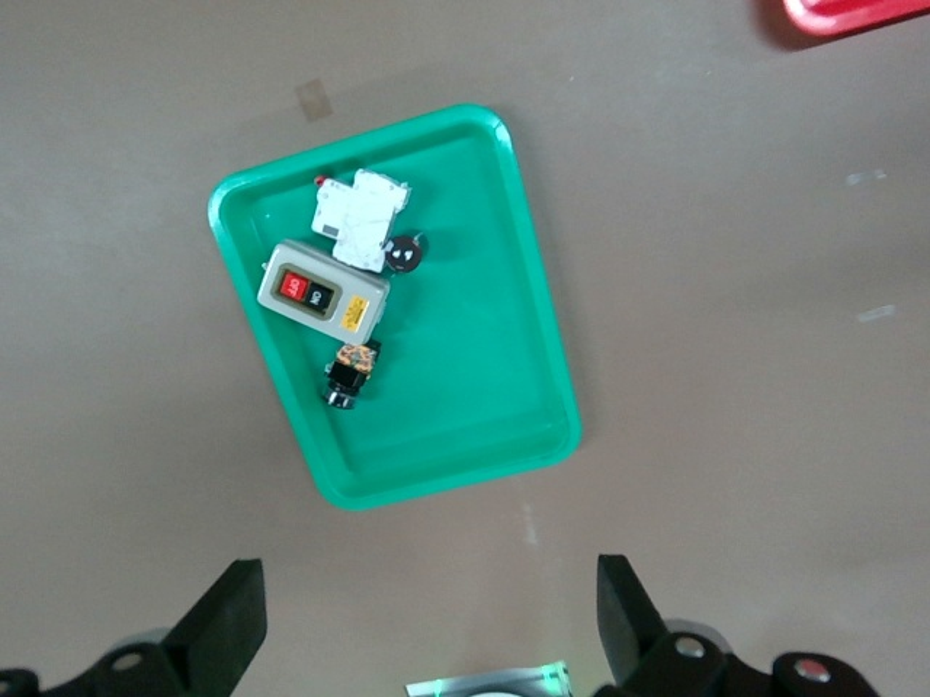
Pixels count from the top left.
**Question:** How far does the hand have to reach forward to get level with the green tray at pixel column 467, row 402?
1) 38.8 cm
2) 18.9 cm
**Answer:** 1)

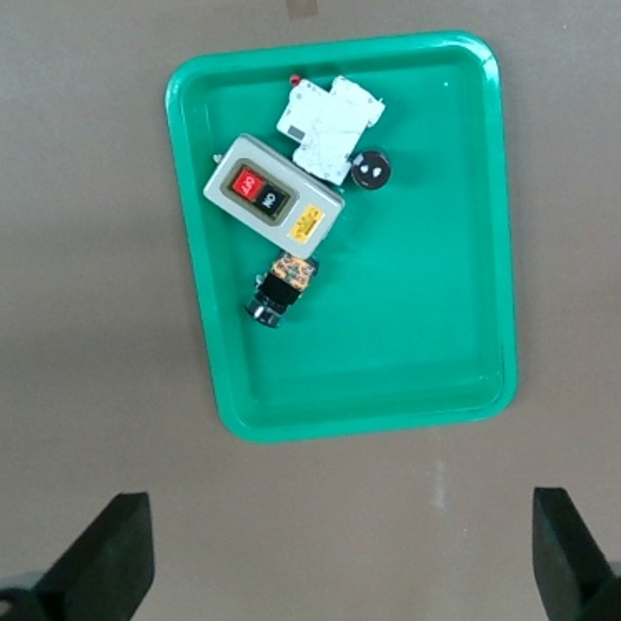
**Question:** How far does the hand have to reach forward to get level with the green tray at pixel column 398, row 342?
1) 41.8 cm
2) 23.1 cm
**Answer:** 1)

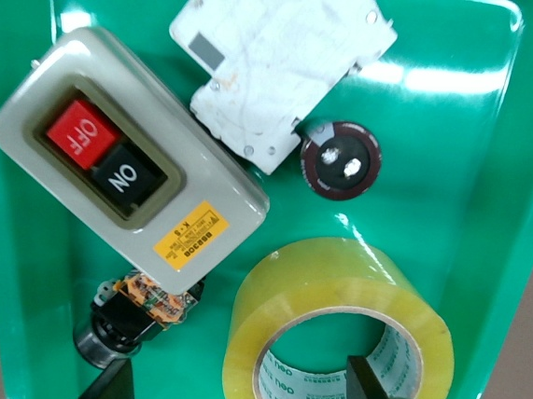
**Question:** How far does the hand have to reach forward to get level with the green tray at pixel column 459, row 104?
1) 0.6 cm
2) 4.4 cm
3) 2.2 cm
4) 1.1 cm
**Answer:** 3)

